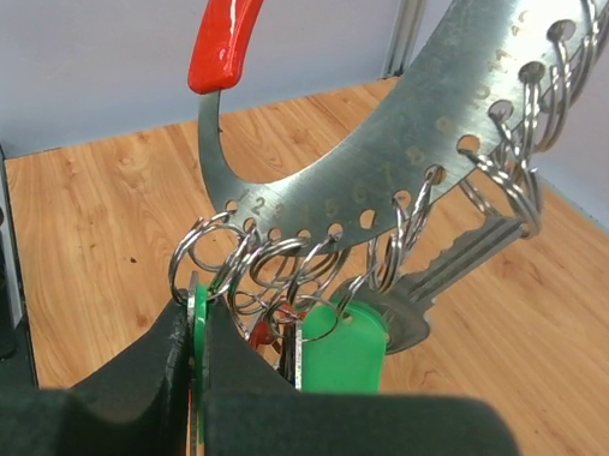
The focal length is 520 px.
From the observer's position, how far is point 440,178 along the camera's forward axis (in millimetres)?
108

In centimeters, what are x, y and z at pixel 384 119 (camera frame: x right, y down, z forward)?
(1.6, -2.3, 11.3)

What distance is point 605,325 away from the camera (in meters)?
0.62

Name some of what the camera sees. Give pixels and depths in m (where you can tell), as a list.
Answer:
- keyring (389, 153)
- green key (199, 300): 0.123 m

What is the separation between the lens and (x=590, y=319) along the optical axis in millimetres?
621

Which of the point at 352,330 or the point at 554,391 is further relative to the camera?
the point at 554,391

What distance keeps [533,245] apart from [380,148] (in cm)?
64.2

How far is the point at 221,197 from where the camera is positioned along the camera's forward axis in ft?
0.44

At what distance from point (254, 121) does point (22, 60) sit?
0.36 m

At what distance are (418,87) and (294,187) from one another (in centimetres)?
3.5

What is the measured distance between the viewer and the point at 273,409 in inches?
1.29

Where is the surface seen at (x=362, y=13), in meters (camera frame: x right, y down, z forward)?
(0.095, -0.369, 0.916)

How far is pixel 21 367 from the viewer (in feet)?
1.56

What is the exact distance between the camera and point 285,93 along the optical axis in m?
0.94

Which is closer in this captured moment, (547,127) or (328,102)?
(547,127)

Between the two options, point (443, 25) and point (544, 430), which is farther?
point (544, 430)

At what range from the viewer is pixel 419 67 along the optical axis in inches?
4.30

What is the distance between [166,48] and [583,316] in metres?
0.66
